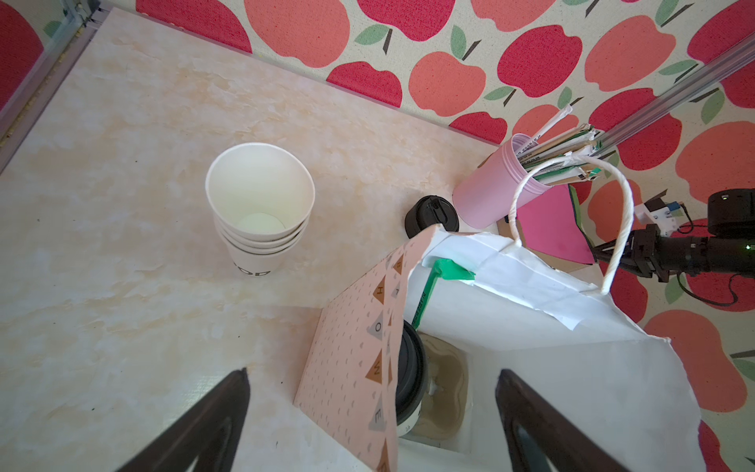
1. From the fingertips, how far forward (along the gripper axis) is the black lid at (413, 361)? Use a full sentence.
Projected onto the approach axis, the distance from the fingertips to the black lid at (413, 361) comes to 8.1 centimeters.
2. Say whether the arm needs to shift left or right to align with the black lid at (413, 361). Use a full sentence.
The black lid at (413, 361) is positioned to the gripper's right.
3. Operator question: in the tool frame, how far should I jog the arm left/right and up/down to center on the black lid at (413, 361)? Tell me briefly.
Shift 3.2 centimeters right and 9.3 centimeters down.
